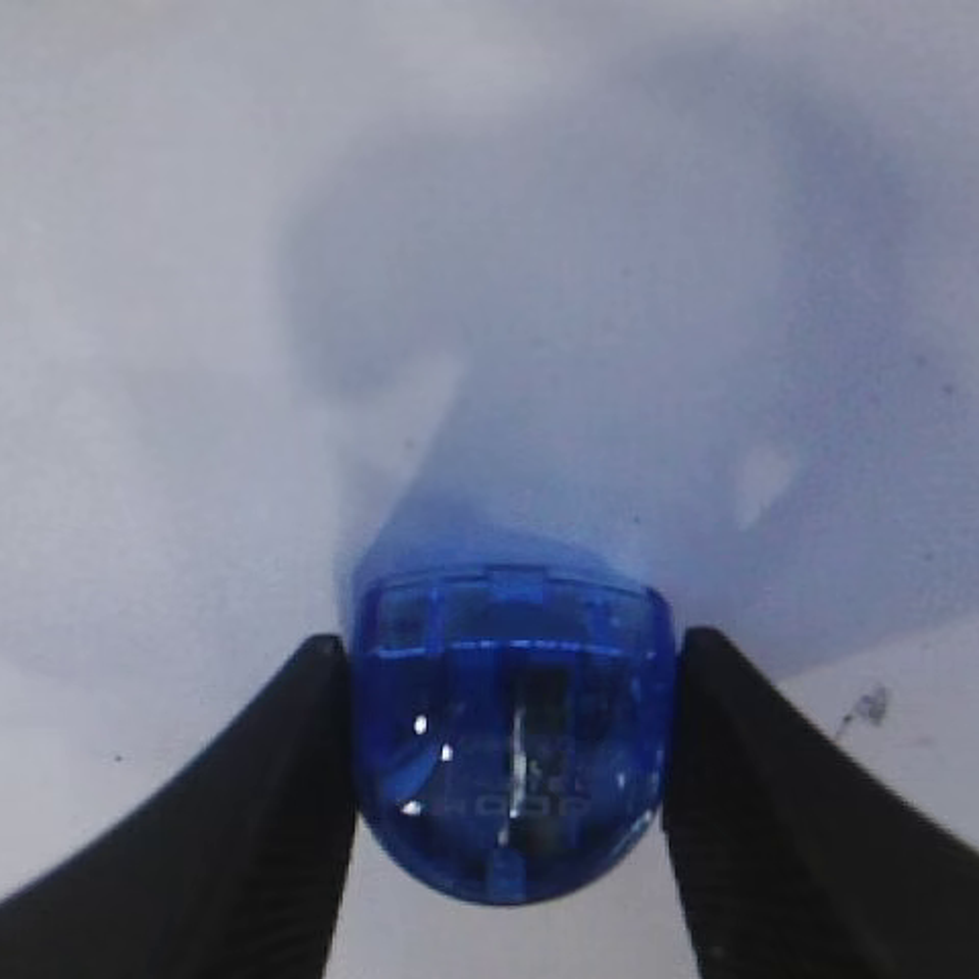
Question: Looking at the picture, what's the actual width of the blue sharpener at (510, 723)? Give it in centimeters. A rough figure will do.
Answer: Approximately 4 centimeters.

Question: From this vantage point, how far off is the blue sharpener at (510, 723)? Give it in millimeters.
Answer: Approximately 110 millimeters.

